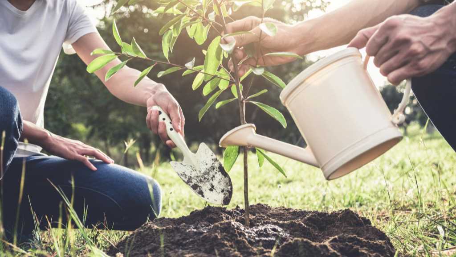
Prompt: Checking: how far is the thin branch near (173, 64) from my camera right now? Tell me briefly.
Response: 1.43 meters, roughly.

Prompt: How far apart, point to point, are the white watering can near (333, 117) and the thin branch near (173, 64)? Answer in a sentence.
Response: It comes to 0.48 meters.

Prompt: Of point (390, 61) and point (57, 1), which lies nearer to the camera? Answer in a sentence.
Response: That would be point (390, 61).

